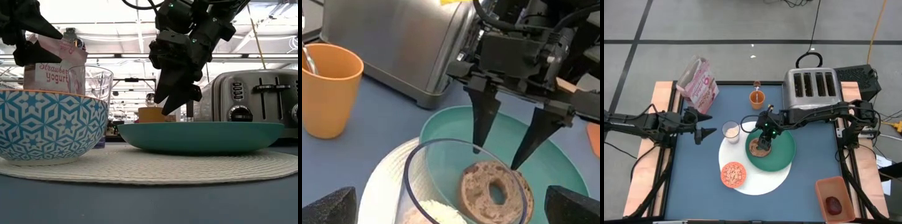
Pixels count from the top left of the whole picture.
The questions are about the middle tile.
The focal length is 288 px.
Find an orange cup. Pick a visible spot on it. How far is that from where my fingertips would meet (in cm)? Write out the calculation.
Where the fingertips would meet: at (449, 202), depth ≈ 11.0 cm
Orange cup: at (326, 88), depth ≈ 32.2 cm
Forward = object depth − fingertip depth = 32.2 − 11.0 = 21.2 cm
Right of the fingertips ≈ -11.9 cm
Down from the fingertips ≈ -9.1 cm
Straight-line distance = √(forward² + right² + down²) = √(21.2² + (-11.9)² + (-9.1)²) = 26.0 cm
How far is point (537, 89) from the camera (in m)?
0.297
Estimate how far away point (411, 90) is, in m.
0.488
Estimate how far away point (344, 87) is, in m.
0.330
